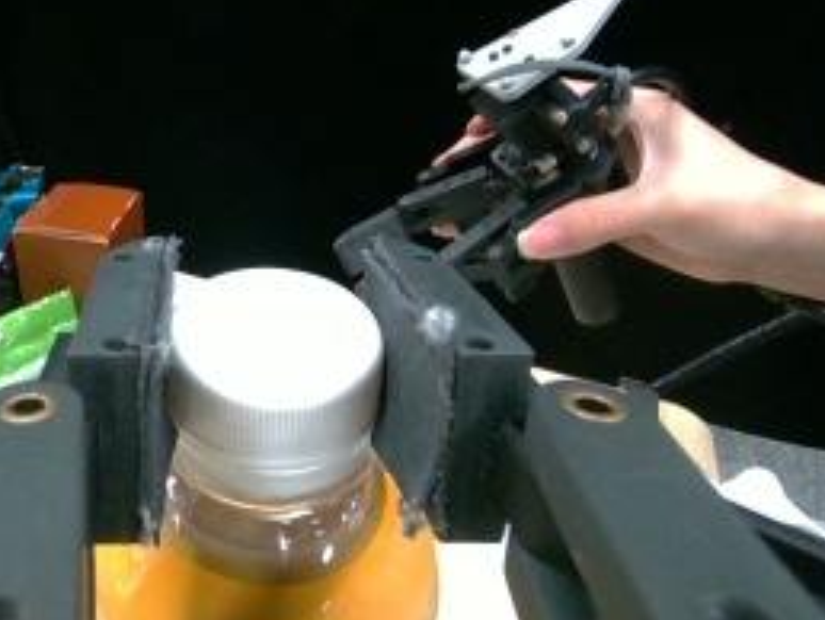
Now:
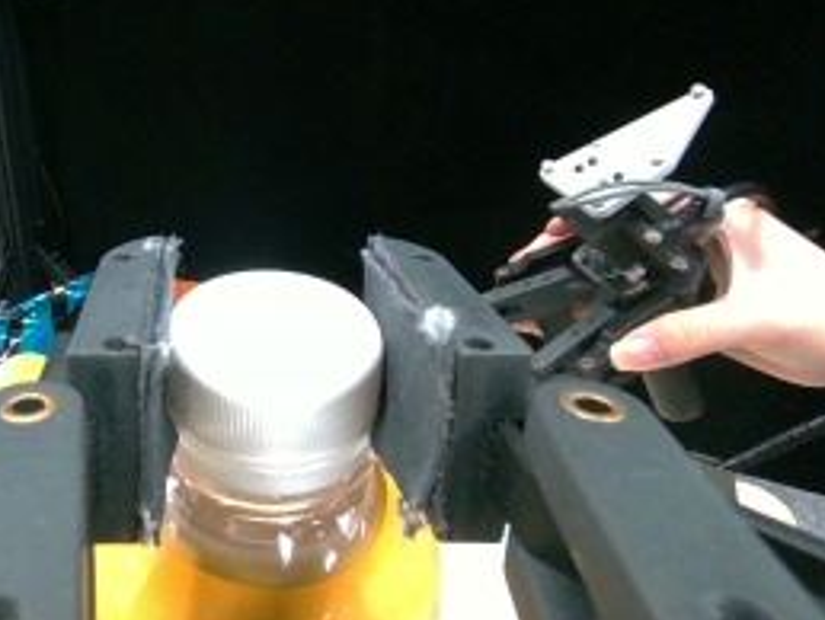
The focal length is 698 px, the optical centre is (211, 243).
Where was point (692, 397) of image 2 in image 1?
[607, 298]
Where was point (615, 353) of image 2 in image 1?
[522, 240]
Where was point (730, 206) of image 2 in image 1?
[642, 93]
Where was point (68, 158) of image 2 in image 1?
[29, 109]
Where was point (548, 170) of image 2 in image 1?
[464, 61]
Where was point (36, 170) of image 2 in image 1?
out of view
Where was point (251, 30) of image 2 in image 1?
out of view
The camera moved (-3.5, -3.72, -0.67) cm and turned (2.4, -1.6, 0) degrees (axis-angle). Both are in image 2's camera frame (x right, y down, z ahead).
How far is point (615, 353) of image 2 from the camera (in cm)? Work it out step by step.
Same point in image 1: (522, 240)
Lens distortion: small
With the camera's turn undone = (522, 240) rotated by (-2.4, 1.6, 0) degrees = (546, 269)
Disparity in y = 269 − 353 = -84 px
Pixels from centre = 269 − 243 = 26 px
Depth = (focal length × move down − pixels from centre × move ahead) ÷ disparity = (698 × (-3.72) − 26 × (-0.67)) ÷ (-84) = (-2596.56 − (-17.42)) ÷ (-84) = -2579.14 ÷ (-84) = 30.7 cm
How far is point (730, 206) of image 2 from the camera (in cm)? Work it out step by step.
Same point in image 1: (642, 93)
Lens distortion: small
With the camera's turn undone = (642, 93) rotated by (-2.4, 1.6, 0) degrees = (666, 121)
Disparity in y = 121 − 206 = -85 px
Pixels from centre = 121 − 243 = -122 px
Depth = (focal length × move down − pixels from centre × move ahead) ÷ disparity = (698 × (-3.72) − (-122) × (-0.67)) ÷ (-85) = (-2596.56 − 81.74) ÷ (-85) = -2678.3 ÷ (-85) = 31.5 cm
